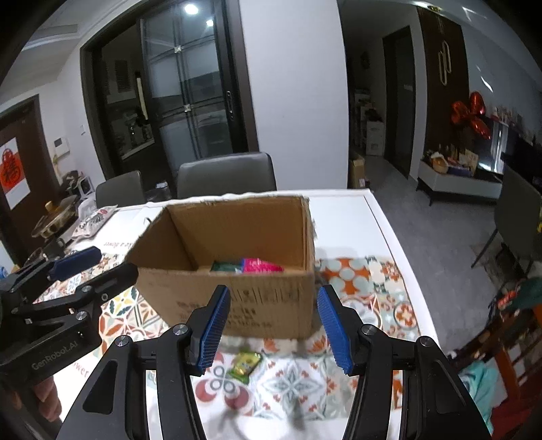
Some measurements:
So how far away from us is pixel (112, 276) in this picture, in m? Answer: 0.11
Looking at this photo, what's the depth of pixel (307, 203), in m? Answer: 0.28
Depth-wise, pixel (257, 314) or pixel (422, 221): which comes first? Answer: pixel (257, 314)
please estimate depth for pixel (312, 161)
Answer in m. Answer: 1.33
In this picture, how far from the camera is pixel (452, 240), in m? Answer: 1.32
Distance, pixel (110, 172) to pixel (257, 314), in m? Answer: 2.17
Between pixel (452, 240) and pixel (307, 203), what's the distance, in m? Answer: 1.83
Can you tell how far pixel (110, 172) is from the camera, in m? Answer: 1.53
